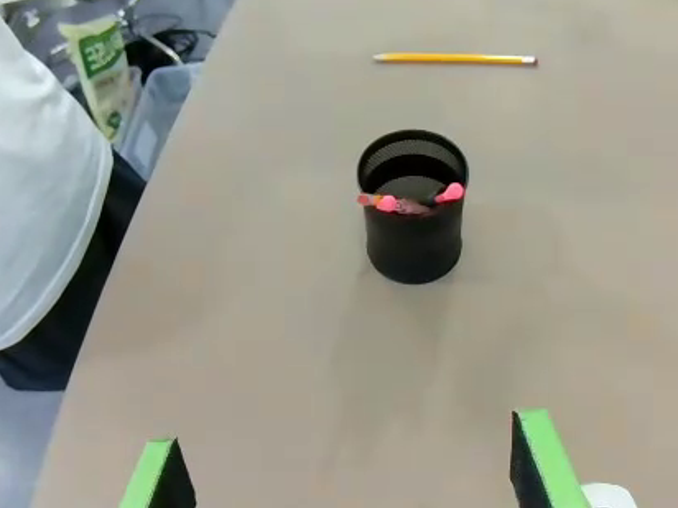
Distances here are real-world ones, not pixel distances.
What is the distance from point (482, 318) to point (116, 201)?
20.98 inches

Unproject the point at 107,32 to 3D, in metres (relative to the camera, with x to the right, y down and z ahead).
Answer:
(-0.728, -0.706, 1.708)

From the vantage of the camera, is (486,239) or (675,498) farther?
(486,239)

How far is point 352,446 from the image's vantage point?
43.2cm

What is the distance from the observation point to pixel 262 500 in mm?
418

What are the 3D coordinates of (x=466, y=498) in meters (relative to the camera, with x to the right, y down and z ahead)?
(0.093, 0.177, 0.401)

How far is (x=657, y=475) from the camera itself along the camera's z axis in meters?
0.39

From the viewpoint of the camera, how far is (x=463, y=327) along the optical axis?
471mm

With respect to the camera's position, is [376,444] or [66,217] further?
[66,217]

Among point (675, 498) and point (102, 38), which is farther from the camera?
point (102, 38)

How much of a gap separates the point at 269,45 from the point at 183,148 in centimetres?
17.6

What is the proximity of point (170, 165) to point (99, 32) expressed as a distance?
135.5cm

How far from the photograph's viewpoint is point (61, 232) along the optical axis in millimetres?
651

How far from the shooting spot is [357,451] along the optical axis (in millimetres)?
430

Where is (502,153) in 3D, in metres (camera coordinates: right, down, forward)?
(0.158, -0.097, 0.558)

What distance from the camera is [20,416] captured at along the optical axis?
146.3cm

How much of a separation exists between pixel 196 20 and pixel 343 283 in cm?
200.4

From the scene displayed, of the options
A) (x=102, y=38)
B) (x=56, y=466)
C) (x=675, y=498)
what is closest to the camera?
(x=675, y=498)

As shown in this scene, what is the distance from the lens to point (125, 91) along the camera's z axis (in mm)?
1804

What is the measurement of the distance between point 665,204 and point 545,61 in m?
0.22

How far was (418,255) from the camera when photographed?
45.9 centimetres

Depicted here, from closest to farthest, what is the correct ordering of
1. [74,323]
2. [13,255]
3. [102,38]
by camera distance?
[13,255]
[74,323]
[102,38]

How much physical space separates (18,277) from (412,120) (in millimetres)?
467
